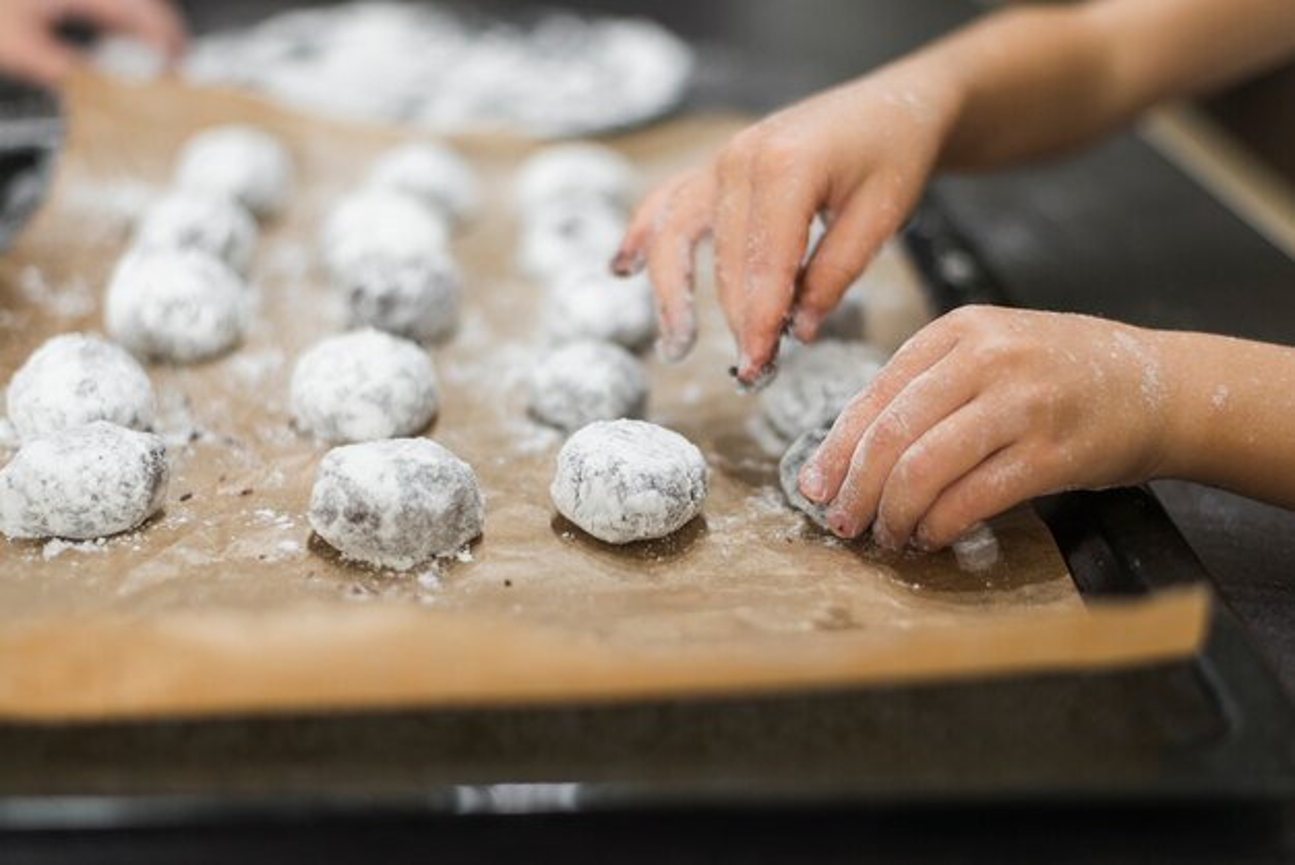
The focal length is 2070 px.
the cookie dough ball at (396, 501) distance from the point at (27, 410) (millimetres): 113
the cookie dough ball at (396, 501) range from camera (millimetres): 482
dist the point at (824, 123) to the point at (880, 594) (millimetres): 122
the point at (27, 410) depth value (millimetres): 530
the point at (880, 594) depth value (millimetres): 479
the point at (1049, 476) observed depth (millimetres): 463
